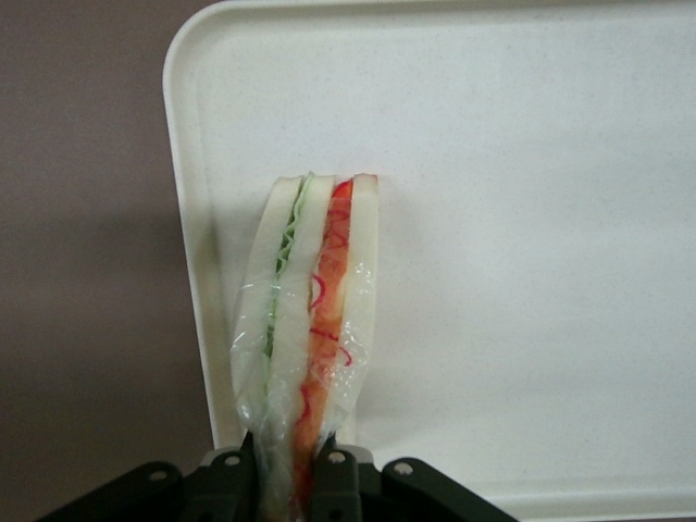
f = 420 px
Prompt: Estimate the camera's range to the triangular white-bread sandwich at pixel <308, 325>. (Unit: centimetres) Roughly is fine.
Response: Roughly 14 cm from the viewpoint.

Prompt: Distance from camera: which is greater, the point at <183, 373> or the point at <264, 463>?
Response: It would be the point at <183, 373>.

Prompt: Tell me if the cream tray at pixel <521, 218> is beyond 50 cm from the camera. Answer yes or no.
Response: no

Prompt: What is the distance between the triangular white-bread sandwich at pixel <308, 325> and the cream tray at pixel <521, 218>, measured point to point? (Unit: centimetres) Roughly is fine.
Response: About 13 cm, straight-line.

